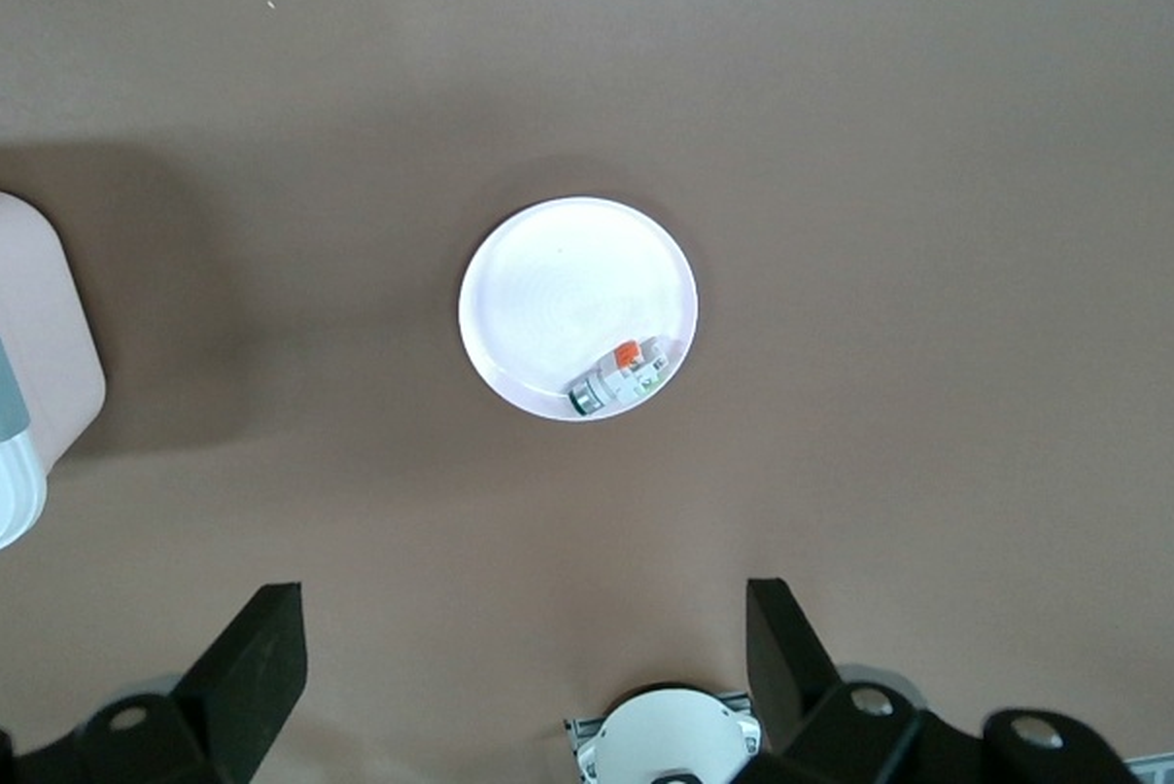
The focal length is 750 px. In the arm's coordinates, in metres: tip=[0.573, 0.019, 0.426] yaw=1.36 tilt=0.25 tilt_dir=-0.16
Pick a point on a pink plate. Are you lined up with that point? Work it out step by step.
Pink plate: pixel (552, 288)
Where the gripper would land: (547, 195)
Gap right in the image ≈ 0.002 m
Gap up in the image ≈ -0.073 m
Image right, in the arm's axes = (cos(yaw), sin(yaw)) = (cos(1.36), sin(1.36)) = (0.209, 0.978)
Image up, in the arm's axes = (-sin(yaw), cos(yaw)) = (-0.978, 0.209)
Move = gap right × image right + gap up × image up = 0.002 × (0.209, 0.978) + (-0.073) × (-0.978, 0.209) = (0.072, -0.013) m
Target = tip + move = (0.573, 0.019) + (0.072, -0.013) = (0.645, 0.006) m
Length of the move = √(0.072² + (-0.013)²) = 0.073 m
Lined up (within 0.02 m)? 0.073 ≥ 0.02, so no
